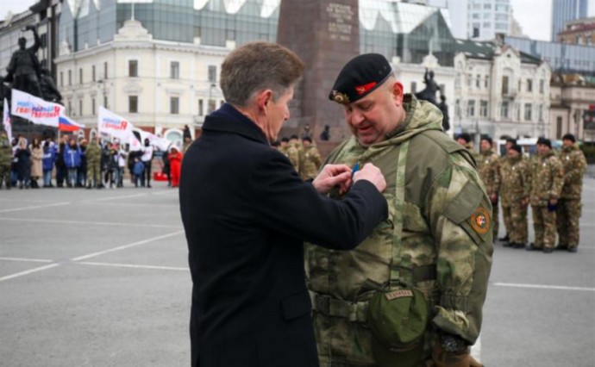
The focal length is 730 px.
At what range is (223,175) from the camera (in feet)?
8.13

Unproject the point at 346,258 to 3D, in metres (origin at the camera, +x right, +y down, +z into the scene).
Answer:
(0.19, 0.29, 2.86)

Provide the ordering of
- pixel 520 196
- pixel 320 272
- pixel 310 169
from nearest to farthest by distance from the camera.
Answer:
pixel 320 272
pixel 520 196
pixel 310 169

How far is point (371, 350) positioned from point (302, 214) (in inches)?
28.6

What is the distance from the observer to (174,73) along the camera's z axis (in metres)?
71.6

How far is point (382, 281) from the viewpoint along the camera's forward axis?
279cm

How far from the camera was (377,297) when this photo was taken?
269 centimetres

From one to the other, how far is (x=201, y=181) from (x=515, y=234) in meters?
10.8

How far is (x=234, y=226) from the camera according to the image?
2.48 meters

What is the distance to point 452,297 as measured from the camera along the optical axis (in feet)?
8.87

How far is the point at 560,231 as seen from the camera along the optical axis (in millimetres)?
12312

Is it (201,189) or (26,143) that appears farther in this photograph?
(26,143)

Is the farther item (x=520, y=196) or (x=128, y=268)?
(x=520, y=196)

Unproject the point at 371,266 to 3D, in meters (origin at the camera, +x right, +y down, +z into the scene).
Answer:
(0.28, 0.32, 2.81)

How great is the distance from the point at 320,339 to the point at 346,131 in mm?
19957

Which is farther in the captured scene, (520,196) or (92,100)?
(92,100)

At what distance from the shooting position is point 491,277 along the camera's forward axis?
890 cm

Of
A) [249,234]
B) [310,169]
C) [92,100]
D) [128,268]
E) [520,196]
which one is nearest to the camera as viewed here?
[249,234]

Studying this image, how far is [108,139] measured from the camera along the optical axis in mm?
37500

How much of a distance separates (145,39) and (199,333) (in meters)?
69.5

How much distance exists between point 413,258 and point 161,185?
88.0 feet

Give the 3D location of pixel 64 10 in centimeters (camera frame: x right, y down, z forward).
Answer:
(-2489, -1845, 7831)

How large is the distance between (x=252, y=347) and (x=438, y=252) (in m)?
0.79
